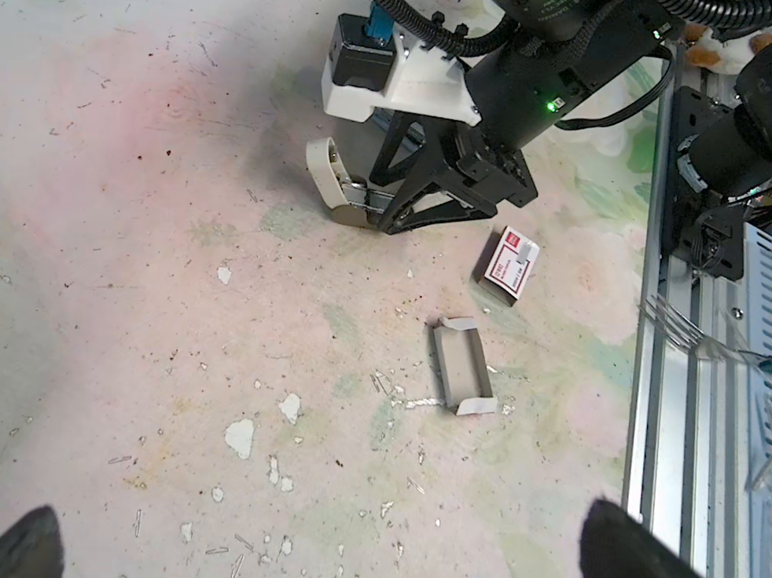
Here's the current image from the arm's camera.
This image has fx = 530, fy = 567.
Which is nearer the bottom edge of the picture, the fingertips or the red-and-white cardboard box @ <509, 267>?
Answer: the fingertips
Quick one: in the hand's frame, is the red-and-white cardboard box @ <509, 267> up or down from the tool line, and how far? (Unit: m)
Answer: down 0.122 meters
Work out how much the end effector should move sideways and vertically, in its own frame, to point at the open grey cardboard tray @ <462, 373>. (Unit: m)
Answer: right 0.104 meters / down 0.165 meters
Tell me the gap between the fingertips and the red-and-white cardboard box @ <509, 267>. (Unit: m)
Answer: about 0.340 meters
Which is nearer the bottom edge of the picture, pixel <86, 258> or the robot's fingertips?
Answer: the robot's fingertips
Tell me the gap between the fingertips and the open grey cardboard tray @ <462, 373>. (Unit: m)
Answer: about 0.295 meters
